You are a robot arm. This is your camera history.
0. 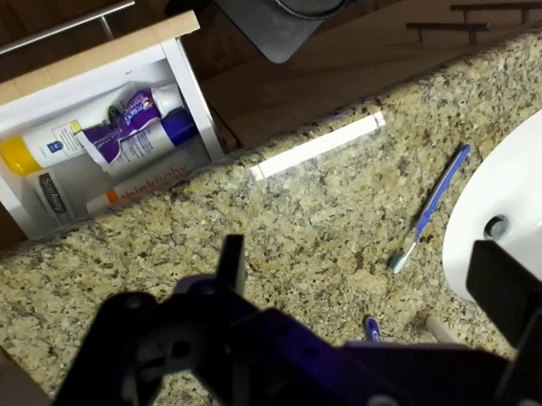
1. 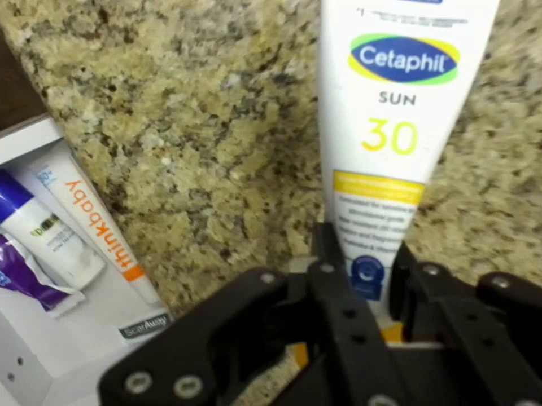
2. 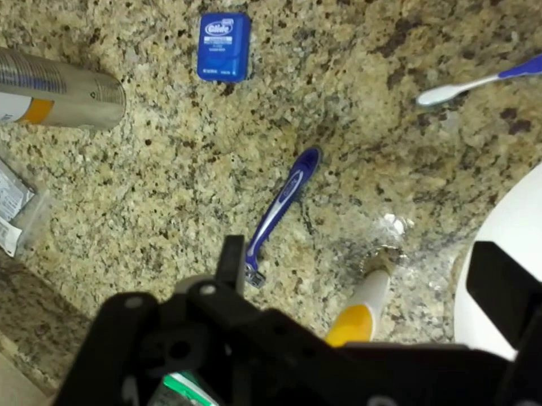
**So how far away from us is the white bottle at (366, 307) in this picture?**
~229 mm.

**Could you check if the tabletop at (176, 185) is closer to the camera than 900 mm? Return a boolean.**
True

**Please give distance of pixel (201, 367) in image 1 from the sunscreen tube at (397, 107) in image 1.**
~96 mm.

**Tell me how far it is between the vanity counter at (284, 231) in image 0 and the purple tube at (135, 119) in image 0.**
~215 mm.

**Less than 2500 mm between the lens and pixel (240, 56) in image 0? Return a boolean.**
True

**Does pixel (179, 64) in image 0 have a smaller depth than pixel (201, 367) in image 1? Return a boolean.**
False

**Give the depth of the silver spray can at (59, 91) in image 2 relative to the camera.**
~329 mm.

